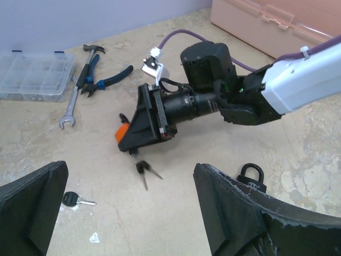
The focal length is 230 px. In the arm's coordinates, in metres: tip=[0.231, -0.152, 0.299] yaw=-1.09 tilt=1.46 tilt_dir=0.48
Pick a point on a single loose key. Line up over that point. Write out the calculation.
Single loose key: pixel (73, 200)
Spot straight below the gripper: (144, 243)
Gap right in the picture ≈ -0.129 m
Gap up in the picture ≈ 0.073 m
Picture right, in the arm's axes = (cos(yaw), sin(yaw)) = (cos(-1.09), sin(-1.09)) = (0.462, -0.887)
Picture up, in the arm's axes = (-sin(yaw), cos(yaw)) = (0.887, 0.462)
Move = gap right * picture right + gap up * picture up = -0.129 * (0.462, -0.887) + 0.073 * (0.887, 0.462) = (0.005, 0.148) m
New position = tip + move = (0.231, -0.152) + (0.005, 0.148) = (0.236, -0.004) m
Distance to move = sqrt(0.005^2 + 0.148^2) = 0.148 m
Lined up before moving (within 0.02 m)? 0.148 >= 0.02, so no
